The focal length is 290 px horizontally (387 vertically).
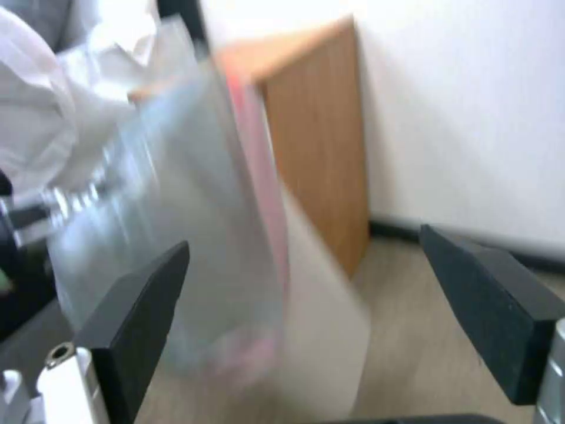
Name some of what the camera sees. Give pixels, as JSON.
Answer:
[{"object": "bag", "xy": [194, 235]}]

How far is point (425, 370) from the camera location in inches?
20.99

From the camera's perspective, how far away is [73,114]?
0.54 m

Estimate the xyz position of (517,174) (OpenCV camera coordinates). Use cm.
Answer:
(46.2, -5.7, 55.9)

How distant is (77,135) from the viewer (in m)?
0.57

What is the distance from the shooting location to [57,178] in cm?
55.6

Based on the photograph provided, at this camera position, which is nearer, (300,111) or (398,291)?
(300,111)

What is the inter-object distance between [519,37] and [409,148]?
0.788ft

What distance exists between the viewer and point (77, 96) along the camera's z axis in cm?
59.8

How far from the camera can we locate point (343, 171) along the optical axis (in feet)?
2.05

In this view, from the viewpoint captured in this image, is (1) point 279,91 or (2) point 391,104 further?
(2) point 391,104

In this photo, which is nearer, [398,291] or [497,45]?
[497,45]

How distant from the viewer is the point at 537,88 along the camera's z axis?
49.3cm

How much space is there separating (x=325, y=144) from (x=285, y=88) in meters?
0.15

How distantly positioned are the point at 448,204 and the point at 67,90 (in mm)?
812

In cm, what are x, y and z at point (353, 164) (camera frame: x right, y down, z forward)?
(16.3, -8.4, 66.3)

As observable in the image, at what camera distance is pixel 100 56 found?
654mm

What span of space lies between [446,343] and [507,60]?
0.40 m
